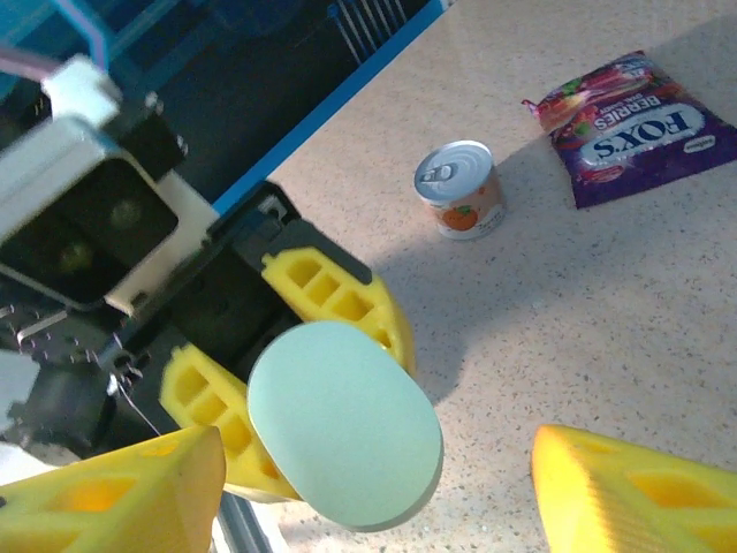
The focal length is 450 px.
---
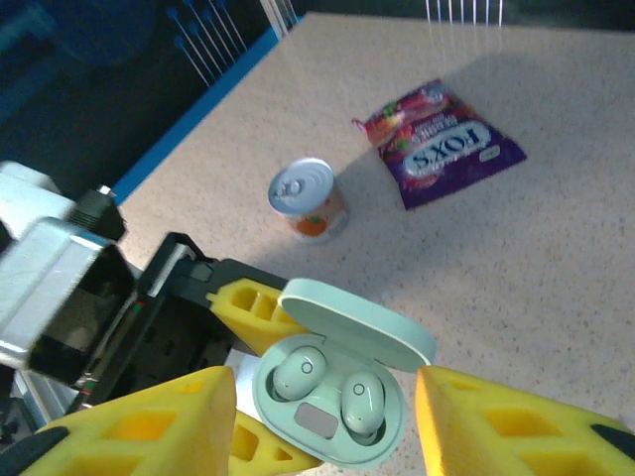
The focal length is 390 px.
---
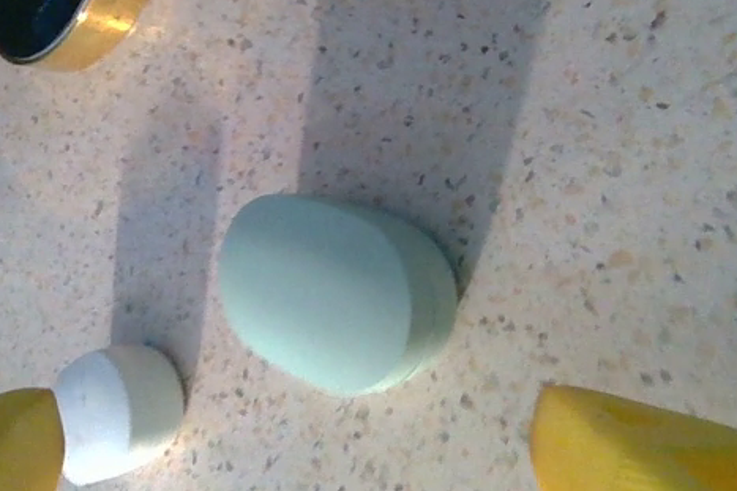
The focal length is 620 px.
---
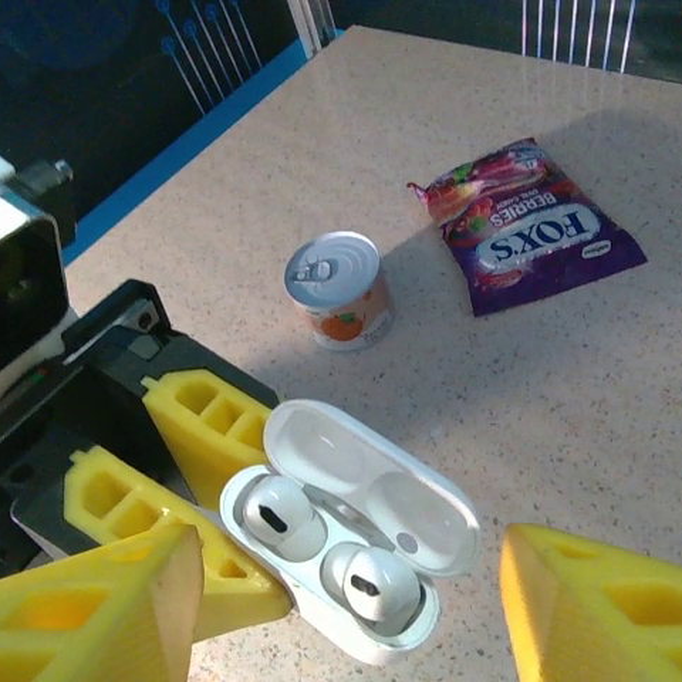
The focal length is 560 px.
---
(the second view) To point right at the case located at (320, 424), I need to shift one millimetre to the left and forty-five millimetres down.
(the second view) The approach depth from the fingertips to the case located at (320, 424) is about twenty-five millimetres.
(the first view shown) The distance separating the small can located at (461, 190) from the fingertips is three hundred thirty-four millimetres.
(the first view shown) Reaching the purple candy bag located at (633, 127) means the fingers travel two hundred twenty-four millimetres to the right, twenty-one millimetres up and three hundred thirty-five millimetres forward.
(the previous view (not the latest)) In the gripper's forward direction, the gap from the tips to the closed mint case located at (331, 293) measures forty-one millimetres.
